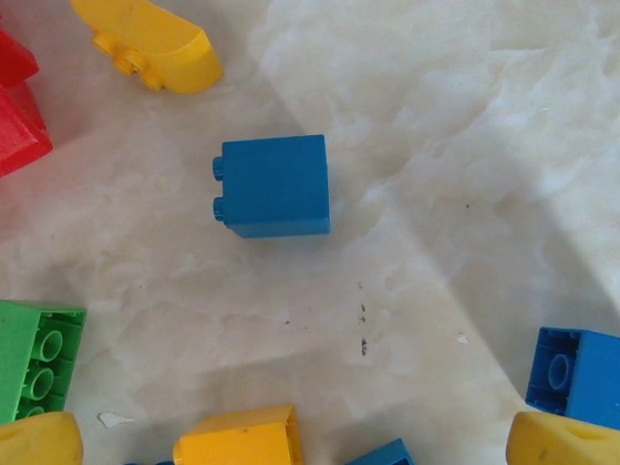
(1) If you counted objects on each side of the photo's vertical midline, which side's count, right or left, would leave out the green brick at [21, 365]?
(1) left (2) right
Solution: (2) right
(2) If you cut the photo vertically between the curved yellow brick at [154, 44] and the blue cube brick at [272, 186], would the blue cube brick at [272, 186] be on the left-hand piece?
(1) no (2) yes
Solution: (1) no
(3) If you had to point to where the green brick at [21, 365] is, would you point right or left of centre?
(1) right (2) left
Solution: (2) left
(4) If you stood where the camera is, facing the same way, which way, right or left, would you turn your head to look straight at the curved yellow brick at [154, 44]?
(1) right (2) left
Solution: (2) left
